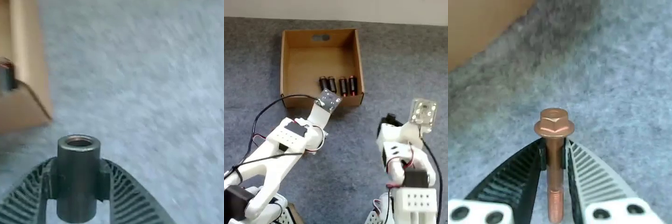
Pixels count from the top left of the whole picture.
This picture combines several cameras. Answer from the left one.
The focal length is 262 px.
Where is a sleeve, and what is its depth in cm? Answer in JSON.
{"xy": [78, 196], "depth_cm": 11.6}
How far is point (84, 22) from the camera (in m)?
0.287
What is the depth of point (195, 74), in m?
0.241
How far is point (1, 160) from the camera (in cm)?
24.5
